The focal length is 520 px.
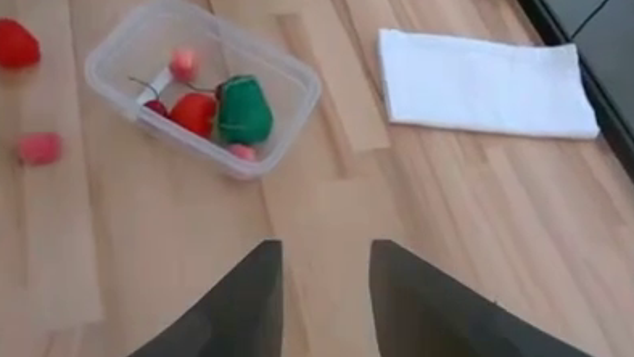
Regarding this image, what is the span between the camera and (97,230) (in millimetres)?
388

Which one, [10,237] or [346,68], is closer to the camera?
[10,237]

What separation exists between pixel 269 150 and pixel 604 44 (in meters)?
2.007

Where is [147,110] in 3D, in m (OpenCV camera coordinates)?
(-0.132, -0.053, 0.397)

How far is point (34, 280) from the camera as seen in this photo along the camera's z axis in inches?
14.15

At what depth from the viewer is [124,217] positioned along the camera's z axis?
1.307 feet

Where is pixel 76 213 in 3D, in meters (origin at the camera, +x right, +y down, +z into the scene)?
(-0.186, 0.027, 0.391)

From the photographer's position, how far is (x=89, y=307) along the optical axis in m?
0.361

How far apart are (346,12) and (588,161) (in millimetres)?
298

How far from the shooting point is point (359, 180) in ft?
1.545

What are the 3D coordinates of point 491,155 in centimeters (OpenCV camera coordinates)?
(17.1, -2.3, 52.5)

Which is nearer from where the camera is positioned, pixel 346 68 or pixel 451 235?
pixel 451 235

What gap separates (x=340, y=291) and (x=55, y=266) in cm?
21.5

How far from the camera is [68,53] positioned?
45.7cm

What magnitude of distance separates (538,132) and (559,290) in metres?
0.166

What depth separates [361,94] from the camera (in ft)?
1.710

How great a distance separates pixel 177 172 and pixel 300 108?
0.117 metres

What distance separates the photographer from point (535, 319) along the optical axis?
44.9cm

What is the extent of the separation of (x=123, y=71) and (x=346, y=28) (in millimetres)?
240

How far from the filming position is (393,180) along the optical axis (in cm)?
48.0

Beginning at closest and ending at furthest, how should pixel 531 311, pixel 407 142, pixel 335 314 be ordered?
pixel 335 314
pixel 531 311
pixel 407 142

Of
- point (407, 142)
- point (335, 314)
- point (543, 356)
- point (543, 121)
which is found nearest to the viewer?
point (543, 356)

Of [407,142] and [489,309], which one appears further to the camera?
[407,142]
